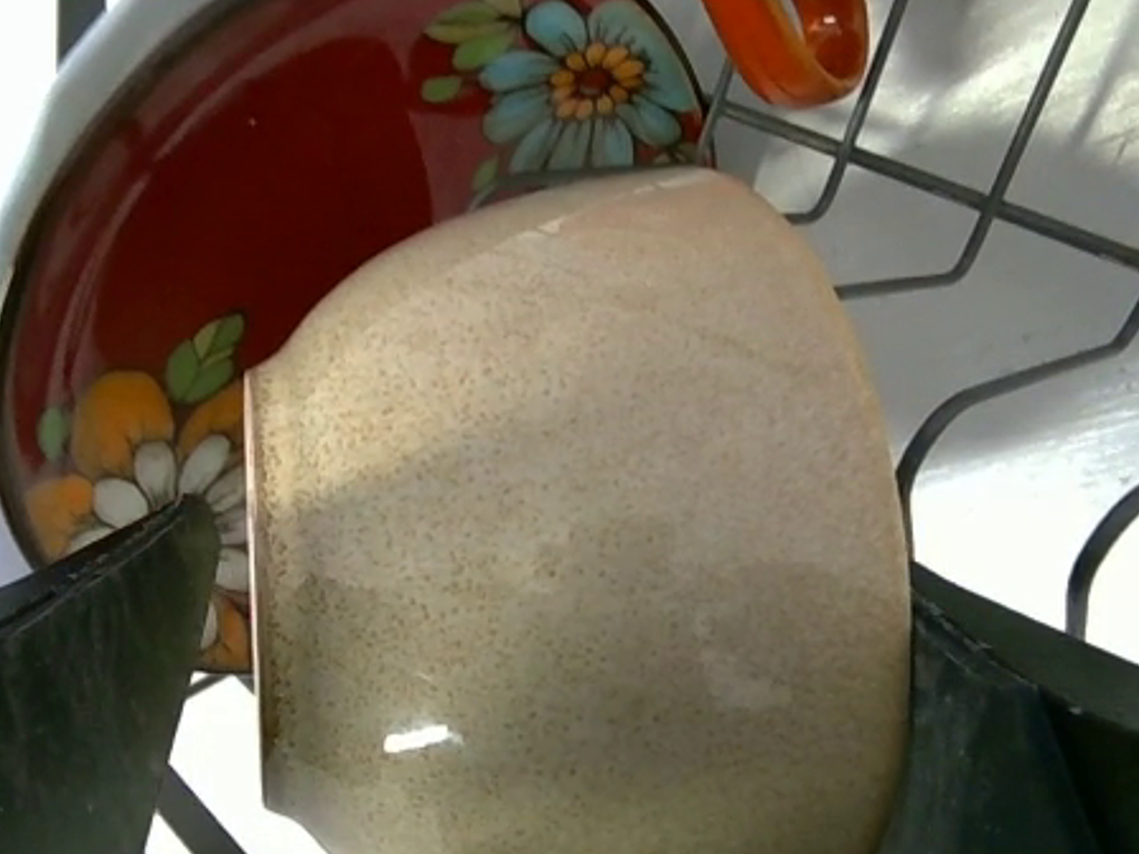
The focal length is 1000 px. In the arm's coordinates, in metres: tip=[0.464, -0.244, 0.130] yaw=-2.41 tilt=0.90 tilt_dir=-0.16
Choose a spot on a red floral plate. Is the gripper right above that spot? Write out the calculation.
Red floral plate: pixel (367, 80)
Where the gripper would land: (811, 401)
Error right in the picture ~ -0.040 m
Error up in the picture ~ 0.067 m
Picture right, in the arm's axes = (cos(yaw), sin(yaw)) = (cos(-2.41), sin(-2.41)) = (-0.744, -0.668)
Picture up, in the arm's axes = (-sin(yaw), cos(yaw)) = (0.668, -0.744)
Move = error right * picture right + error up * picture up = -0.040 * (-0.744, -0.668) + 0.067 * (0.668, -0.744) = (0.075, -0.023) m
New position = tip + move = (0.464, -0.244) + (0.075, -0.023) = (0.539, -0.267) m
Length of the move = sqrt(0.075**2 + (-0.023)**2) = 0.078 m
Lined up (within 0.02 m)? 0.078 >= 0.02, so no
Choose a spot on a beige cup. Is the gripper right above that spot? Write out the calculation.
Beige cup: pixel (580, 550)
Where the gripper would land: (811, 401)
Error right in the picture ~ 0.040 m, ignoring height (the point only appears left of the landing spot because of the viewpoint)
Error up in the picture ~ 0.016 m, ignoring height (the point only appears below the landing spot because of the viewpoint)
Picture right, in the arm's axes = (cos(yaw), sin(yaw)) = (cos(-2.41), sin(-2.41)) = (-0.744, -0.668)
Picture up, in the arm's axes = (-sin(yaw), cos(yaw)) = (0.668, -0.744)
Move = error right * picture right + error up * picture up = 0.040 * (-0.744, -0.668) + 0.016 * (0.668, -0.744) = (-0.019, -0.039) m
New position = tip + move = (0.464, -0.244) + (-0.019, -0.039) = (0.445, -0.283) m
Length of the move = sqrt((-0.019)**2 + (-0.039)**2) = 0.043 m
Lined up (within 0.02 m)? 0.043 >= 0.02, so no
